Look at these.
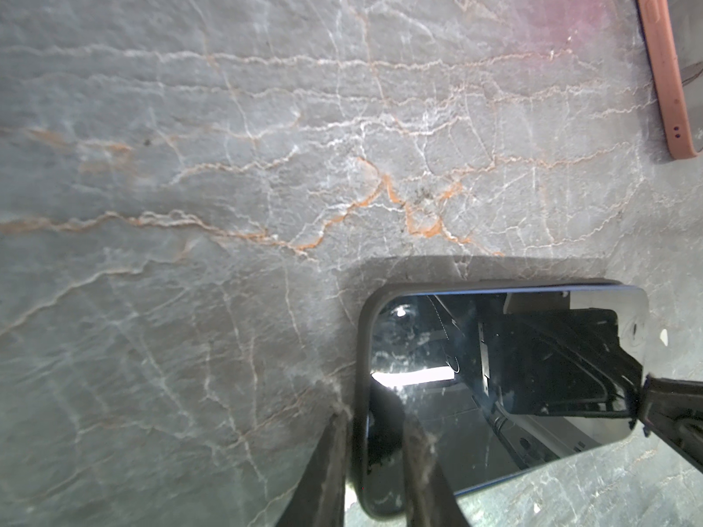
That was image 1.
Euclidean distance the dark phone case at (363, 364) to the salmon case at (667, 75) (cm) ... 23.0
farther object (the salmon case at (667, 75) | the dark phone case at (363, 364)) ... salmon case
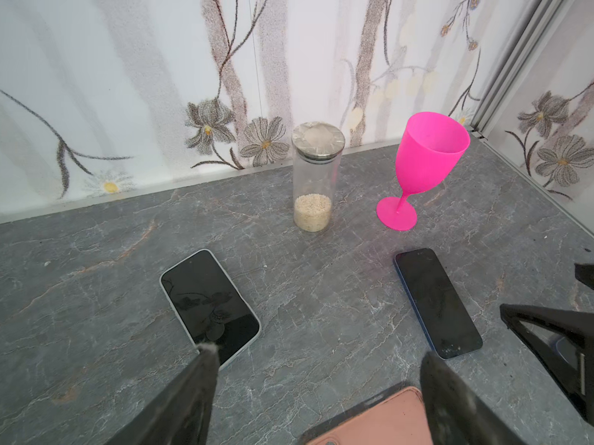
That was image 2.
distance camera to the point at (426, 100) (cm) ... 56.9
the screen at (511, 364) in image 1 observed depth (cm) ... 11.4
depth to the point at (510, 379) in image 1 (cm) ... 11.4
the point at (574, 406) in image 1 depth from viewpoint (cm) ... 12.7
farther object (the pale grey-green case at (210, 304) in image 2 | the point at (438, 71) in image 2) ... point at (438, 71) in image 2
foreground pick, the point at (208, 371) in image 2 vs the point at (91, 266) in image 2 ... point at (208, 371) in image 2
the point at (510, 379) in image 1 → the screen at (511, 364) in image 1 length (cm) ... 0.6
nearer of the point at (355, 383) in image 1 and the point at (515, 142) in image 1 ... point at (355, 383) in image 1
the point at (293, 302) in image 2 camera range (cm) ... 34.9
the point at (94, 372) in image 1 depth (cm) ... 7.8
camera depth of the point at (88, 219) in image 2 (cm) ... 43.0
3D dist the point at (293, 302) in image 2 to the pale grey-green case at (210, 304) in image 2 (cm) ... 10.9
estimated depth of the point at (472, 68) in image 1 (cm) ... 11.4
